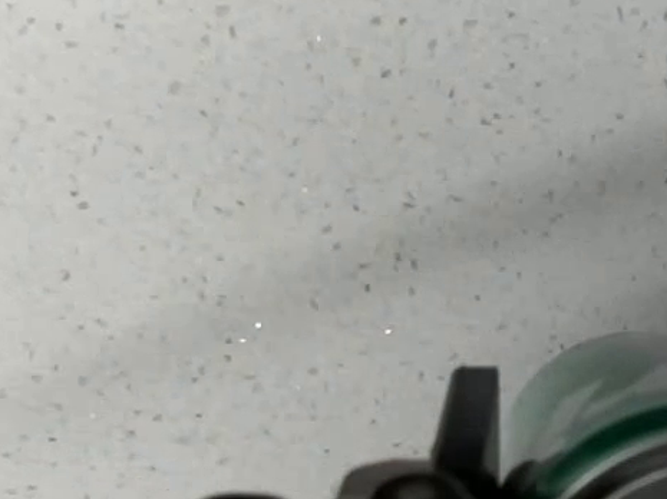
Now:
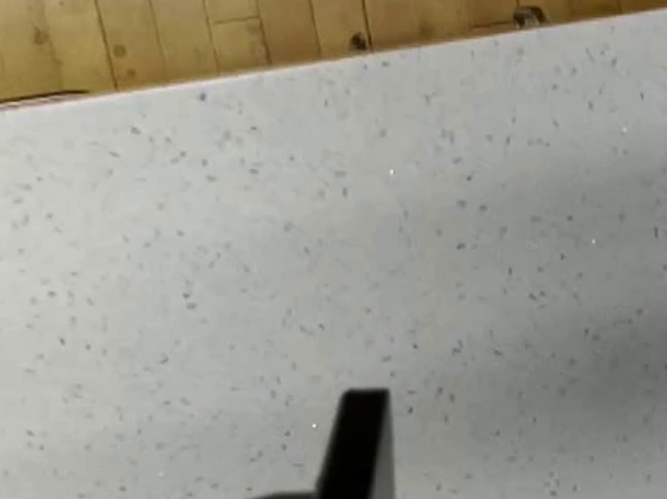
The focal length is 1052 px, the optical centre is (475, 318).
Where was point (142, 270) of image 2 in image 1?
[16, 170]
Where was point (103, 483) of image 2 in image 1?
[29, 435]
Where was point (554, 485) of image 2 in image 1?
[559, 350]
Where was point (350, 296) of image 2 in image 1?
[266, 159]
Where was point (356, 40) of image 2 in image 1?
hidden
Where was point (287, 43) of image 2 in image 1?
hidden
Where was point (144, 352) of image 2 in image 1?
[39, 269]
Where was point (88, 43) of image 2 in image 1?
hidden
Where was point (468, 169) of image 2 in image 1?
out of view
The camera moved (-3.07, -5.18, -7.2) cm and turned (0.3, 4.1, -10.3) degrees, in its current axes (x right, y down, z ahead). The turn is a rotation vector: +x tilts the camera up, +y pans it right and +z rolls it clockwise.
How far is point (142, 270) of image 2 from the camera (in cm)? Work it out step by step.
Same point in image 1: (16, 170)
Lens distortion: small
Corrected for the turn = (16, 170) rotated by (-0.3, -4.1, 10.3) degrees = (-41, 82)
Disparity in y = 82 - 270 = -188 px
Pixels from centre = 82 - 318 = -236 px
Depth = (focal length * move down - pixels from centre * move ahead) / disparity = (1052 * (-5.18) - (-236) * (-7.2)) / (-188) = (-5449.36 - 1699.2) / (-188) = -7148.56 / (-188) = 38.0 cm
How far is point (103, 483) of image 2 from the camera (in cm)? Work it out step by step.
Same point in image 1: (29, 435)
Lens distortion: small
Corrected for the turn = (29, 435) rotated by (-0.3, -4.1, 10.3) degrees = (-78, 353)
Disparity in x = -78 - 103 = -181 px
Pixels from centre = -78 - 475 = -553 px
Depth = (focal length * move right - pixels from centre * move ahead) / disparity = (1052 * (-3.07) - (-553) * (-7.2)) / (-181) = (-3229.64 - 3981.6) / (-181) = -7211.24 / (-181) = 39.8 cm
